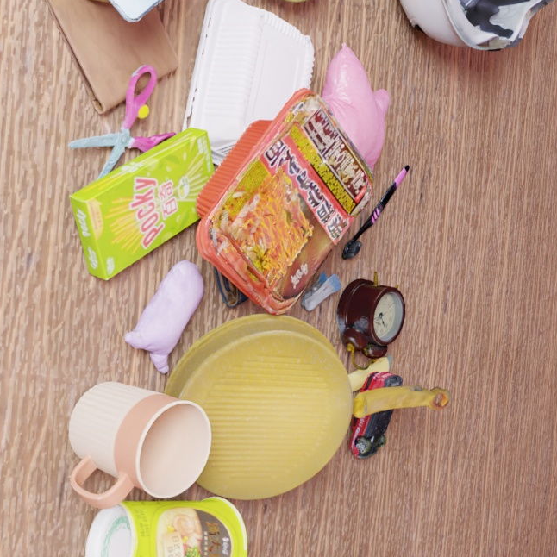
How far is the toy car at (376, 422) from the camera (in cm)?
103.3
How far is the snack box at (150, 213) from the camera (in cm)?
73.8
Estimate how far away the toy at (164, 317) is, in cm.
77.2
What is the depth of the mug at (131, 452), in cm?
70.0
